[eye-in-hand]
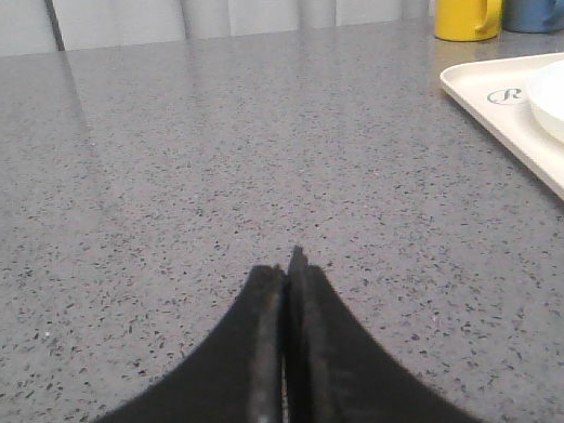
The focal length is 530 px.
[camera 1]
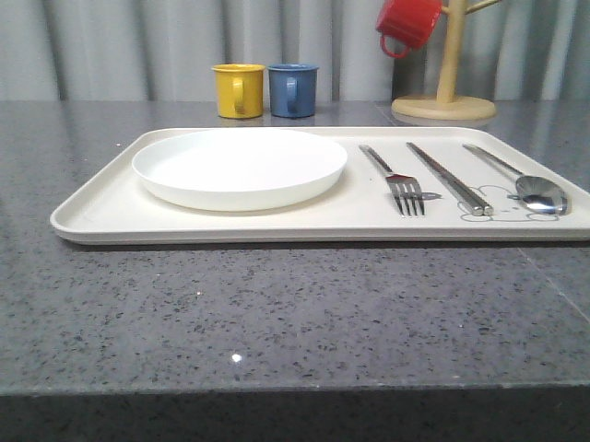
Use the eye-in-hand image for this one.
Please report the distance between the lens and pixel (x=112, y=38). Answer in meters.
0.66
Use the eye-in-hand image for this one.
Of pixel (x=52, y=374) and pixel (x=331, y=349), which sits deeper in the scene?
pixel (x=52, y=374)
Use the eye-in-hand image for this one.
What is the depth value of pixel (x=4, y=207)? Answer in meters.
0.32
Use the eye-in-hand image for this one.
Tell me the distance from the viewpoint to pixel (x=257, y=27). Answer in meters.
0.67
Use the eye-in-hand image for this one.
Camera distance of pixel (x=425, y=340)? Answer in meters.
0.20
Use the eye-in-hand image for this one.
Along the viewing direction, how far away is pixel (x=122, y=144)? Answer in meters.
0.38
